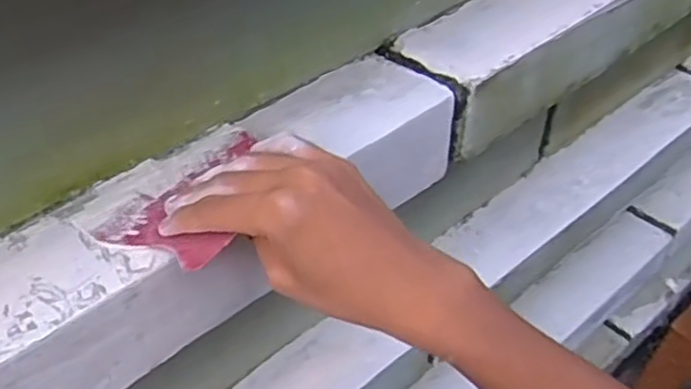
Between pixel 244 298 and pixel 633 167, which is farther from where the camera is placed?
pixel 633 167

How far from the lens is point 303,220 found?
341 millimetres

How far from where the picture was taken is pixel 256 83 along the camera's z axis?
1.608ft

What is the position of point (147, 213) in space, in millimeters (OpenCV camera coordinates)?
(-120, 11, 414)

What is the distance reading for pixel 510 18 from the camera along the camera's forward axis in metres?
0.59

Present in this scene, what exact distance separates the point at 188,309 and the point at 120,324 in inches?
1.93

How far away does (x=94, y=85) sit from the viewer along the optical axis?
421 mm

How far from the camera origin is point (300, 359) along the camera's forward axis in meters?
0.67

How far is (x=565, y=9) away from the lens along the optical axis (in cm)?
59.7

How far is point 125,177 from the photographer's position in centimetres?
44.1

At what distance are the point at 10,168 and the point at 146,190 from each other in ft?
0.26

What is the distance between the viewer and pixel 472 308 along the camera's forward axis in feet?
1.22

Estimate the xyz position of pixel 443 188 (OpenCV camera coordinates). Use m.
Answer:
(0.103, -0.006, 0.763)

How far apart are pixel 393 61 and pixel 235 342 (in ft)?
0.97

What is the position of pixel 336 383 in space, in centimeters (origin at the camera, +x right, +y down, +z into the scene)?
(-0.9, 17.6, 65.0)

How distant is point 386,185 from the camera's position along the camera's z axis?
0.49m

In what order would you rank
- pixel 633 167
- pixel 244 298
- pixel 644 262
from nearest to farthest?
pixel 244 298 < pixel 633 167 < pixel 644 262

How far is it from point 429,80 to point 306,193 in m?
0.22

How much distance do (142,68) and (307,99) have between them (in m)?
0.12

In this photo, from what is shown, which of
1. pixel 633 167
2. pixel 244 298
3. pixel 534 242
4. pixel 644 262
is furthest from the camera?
pixel 644 262

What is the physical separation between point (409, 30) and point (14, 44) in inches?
12.24
